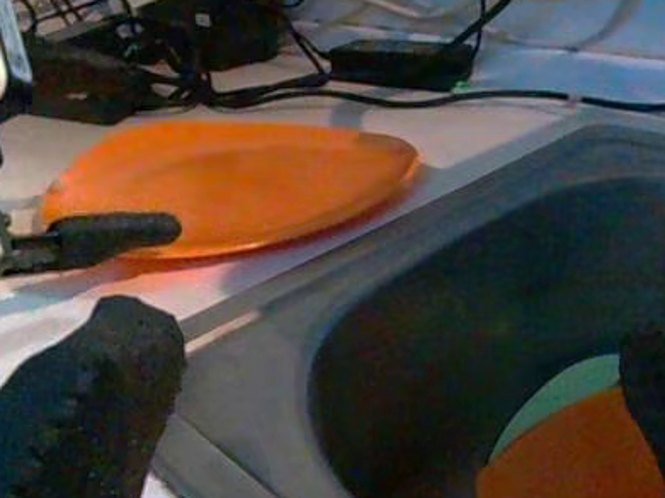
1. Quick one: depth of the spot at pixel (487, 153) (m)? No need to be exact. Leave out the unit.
0.47
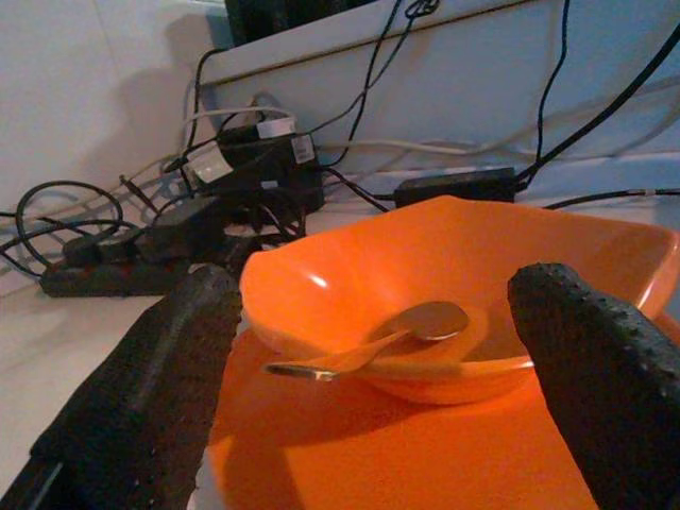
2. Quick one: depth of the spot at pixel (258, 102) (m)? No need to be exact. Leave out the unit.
0.65
